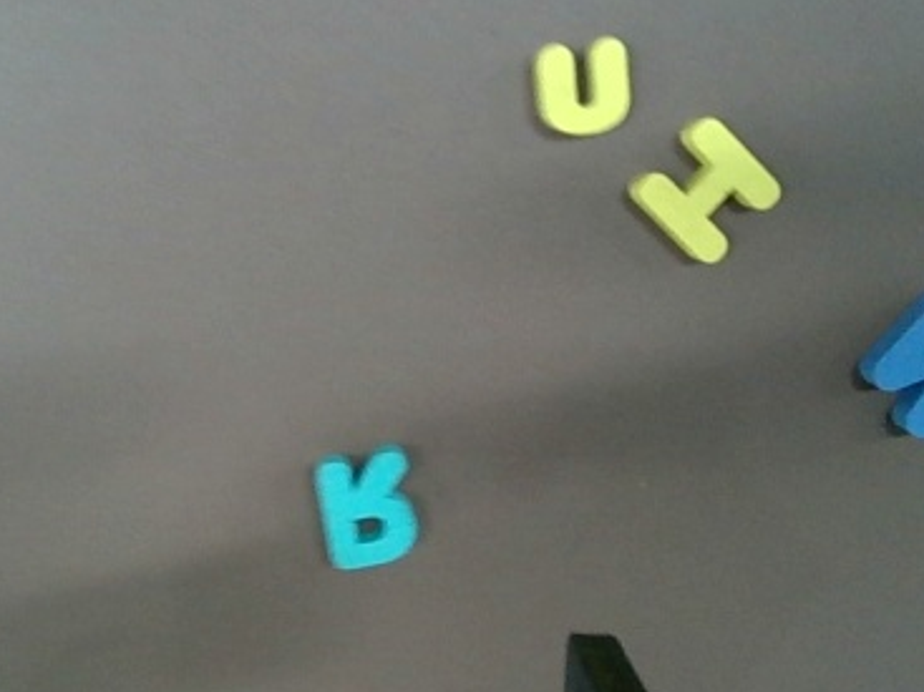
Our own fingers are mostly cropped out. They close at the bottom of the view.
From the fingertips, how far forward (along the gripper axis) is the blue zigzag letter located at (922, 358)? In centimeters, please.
Approximately 12.1 cm.
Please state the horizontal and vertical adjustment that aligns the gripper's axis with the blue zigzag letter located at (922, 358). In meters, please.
Go 0.179 m to the right and 0.038 m up.
